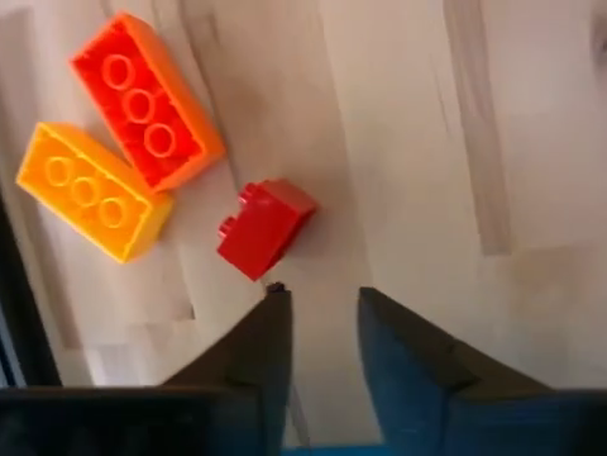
Measure the straight-line distance from pixel x=458, y=100 to the small red block @ x=266, y=227. (in centimetres) Roughly is fine. Just the number. 8
The small red block @ x=266, y=227: more than 23 cm from the lens or not? no
Of pixel x=554, y=252 and pixel x=22, y=295, which sits deeper in the scene? pixel x=22, y=295
Find the real distance, not the image one, between pixel x=157, y=136 and pixel x=334, y=308. (in centimetres) Roughly is fine. Just the number. 10
Which sits in front relative to the camera, pixel x=334, y=308 or pixel x=458, y=100? pixel x=458, y=100
If I'm looking through this camera, how far away is pixel x=415, y=108? (in centimetres) Roughly is fine. Just the number. 16
